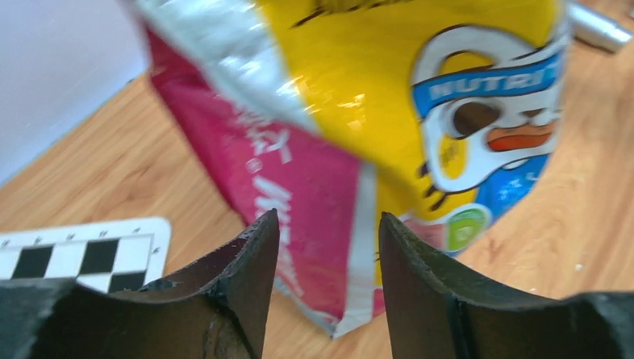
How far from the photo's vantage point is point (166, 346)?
54mm

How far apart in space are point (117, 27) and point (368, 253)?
0.47m

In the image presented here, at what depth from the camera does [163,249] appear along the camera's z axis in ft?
1.19

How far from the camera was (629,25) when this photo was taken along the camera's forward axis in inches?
16.35

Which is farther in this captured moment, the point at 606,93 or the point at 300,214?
the point at 606,93

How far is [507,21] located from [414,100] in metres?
0.04

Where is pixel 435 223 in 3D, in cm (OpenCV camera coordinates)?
(5.7, 2.1, 16.3)

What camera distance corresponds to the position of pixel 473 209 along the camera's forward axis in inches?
6.78

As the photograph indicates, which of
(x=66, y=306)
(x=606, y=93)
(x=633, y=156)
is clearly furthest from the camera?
(x=606, y=93)

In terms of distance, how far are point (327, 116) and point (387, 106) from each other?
0.02 metres

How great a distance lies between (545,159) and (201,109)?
6.92 inches

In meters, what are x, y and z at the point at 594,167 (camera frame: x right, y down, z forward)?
(0.279, -0.012, 0.335)

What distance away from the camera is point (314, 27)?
0.11 meters

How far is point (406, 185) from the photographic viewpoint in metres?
0.15

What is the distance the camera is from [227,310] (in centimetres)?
7.4

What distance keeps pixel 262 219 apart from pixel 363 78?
0.06 meters

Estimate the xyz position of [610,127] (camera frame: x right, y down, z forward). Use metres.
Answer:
(0.312, -0.056, 0.353)

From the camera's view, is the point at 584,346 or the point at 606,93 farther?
the point at 606,93

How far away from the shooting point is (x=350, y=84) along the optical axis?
12.3cm

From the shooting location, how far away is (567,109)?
0.37m

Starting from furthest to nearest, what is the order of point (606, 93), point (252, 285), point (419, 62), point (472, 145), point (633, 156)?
point (606, 93) → point (633, 156) → point (472, 145) → point (419, 62) → point (252, 285)

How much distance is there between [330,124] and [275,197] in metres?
0.07

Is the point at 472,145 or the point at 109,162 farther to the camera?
the point at 109,162
